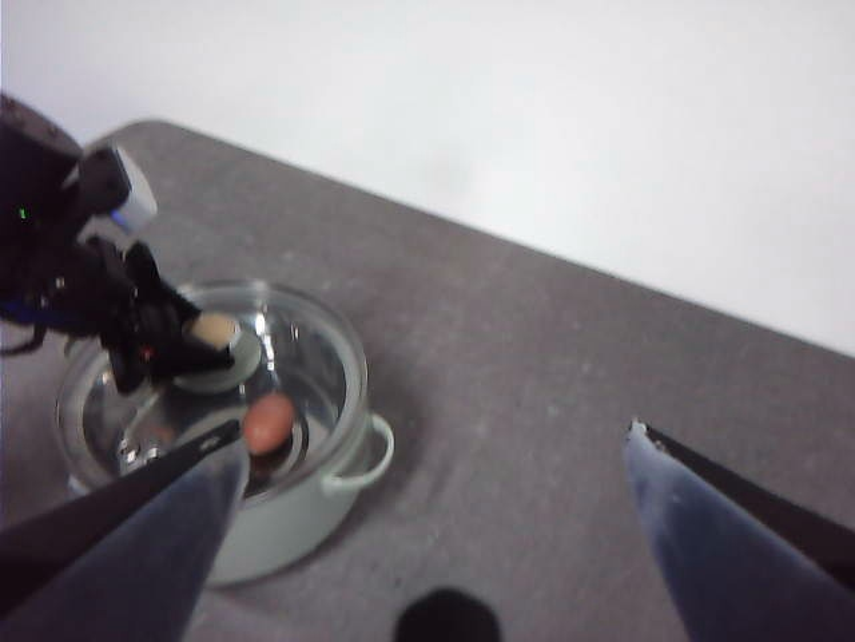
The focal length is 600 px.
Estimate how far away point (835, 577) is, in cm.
7.4
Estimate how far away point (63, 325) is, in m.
0.394
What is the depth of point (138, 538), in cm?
9.0
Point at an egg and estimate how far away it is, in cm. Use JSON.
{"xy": [269, 420], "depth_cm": 50.5}
